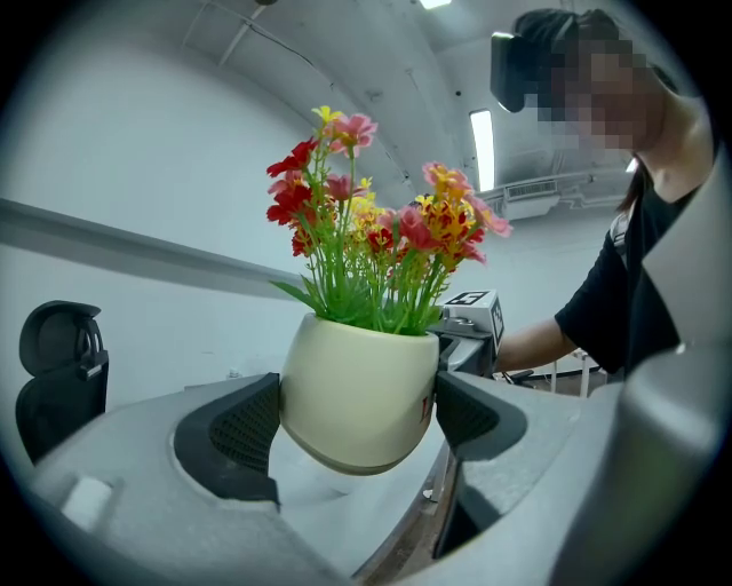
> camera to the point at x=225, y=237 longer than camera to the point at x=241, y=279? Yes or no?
no
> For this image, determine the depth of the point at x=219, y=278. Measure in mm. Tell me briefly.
Depth: 811 mm.
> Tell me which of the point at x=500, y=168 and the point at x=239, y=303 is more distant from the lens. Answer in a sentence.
I'd go with the point at x=500, y=168.
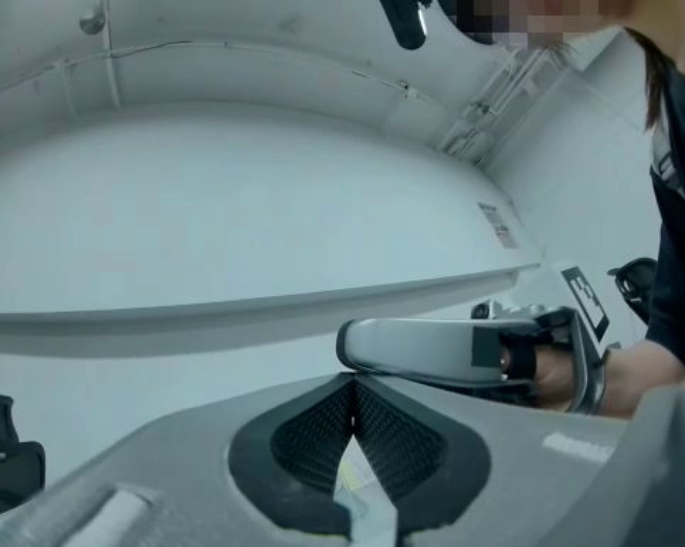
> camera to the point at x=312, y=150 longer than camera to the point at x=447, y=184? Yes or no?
no
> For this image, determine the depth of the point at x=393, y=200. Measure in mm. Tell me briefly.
Depth: 1366 mm.
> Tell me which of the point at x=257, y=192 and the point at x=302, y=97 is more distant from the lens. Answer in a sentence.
I'd go with the point at x=302, y=97.
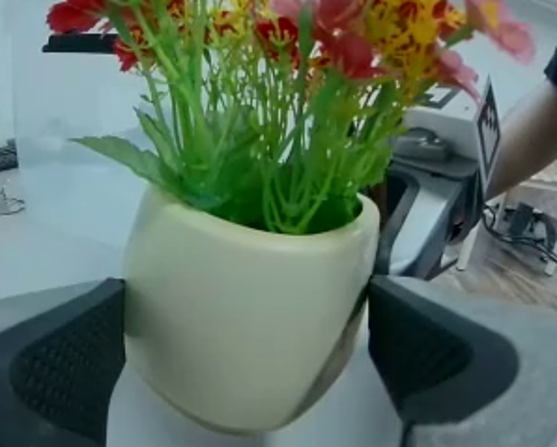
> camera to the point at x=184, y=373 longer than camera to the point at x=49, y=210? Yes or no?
no
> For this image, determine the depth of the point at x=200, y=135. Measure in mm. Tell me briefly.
Depth: 77 mm.
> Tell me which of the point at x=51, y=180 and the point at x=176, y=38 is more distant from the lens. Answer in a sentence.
I'd go with the point at x=51, y=180.
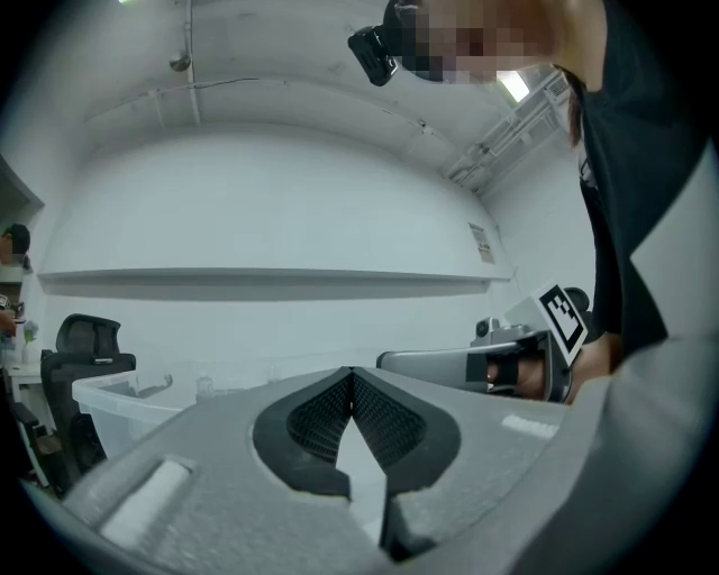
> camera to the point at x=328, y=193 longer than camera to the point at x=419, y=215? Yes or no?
no
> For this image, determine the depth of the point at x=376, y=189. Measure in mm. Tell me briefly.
Depth: 1412 mm.
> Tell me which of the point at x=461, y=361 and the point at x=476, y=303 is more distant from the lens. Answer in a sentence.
I'd go with the point at x=476, y=303.
